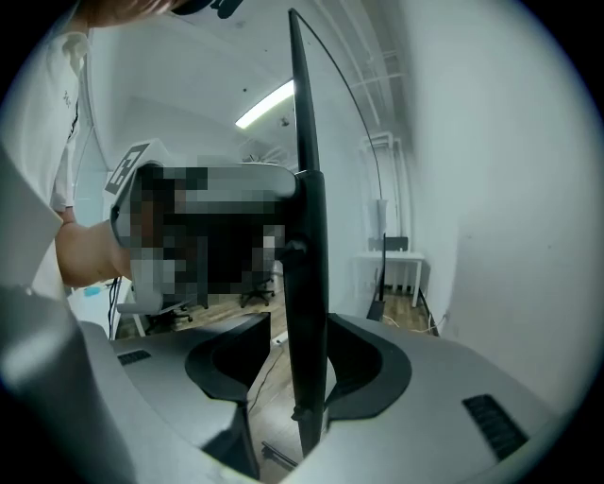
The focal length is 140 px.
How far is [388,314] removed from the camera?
5.316 feet

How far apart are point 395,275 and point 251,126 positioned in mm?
4264

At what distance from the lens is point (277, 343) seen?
1262mm

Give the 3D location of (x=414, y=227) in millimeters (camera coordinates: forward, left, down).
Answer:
(2107, -1984, -253)

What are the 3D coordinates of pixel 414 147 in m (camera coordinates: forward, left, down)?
(1.888, -2.044, -1.694)

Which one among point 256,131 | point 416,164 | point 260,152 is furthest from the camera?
point 260,152

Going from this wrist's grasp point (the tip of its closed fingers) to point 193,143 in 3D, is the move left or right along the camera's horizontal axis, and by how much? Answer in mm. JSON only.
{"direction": "left", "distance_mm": 2396}

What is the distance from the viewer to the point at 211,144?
2.645 meters

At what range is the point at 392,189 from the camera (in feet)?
7.533

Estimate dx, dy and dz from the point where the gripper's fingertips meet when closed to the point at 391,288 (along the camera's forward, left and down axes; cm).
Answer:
(227.1, -171.1, 84.1)

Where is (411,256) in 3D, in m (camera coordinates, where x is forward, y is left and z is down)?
(1.802, -1.621, 0.220)

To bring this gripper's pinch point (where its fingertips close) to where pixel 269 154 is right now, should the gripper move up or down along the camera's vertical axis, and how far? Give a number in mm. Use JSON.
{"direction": "up", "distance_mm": 2287}

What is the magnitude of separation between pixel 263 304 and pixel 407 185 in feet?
10.543

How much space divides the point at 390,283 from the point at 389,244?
74.5cm

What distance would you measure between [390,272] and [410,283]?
41.3cm

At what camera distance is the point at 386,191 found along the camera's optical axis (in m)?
2.361

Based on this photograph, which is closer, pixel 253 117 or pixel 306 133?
pixel 306 133

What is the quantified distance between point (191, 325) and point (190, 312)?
1.289 feet

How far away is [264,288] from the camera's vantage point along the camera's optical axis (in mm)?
2797

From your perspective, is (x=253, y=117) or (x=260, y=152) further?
(x=260, y=152)

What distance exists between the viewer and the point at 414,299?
1.672 m

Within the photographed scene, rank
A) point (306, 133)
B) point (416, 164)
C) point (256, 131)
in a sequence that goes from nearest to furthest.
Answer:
point (306, 133) → point (416, 164) → point (256, 131)

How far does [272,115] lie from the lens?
2.294 m

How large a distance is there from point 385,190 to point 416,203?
616mm

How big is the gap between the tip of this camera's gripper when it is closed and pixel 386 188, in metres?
2.952

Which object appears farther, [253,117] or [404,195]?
[404,195]

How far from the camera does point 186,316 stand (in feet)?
5.028
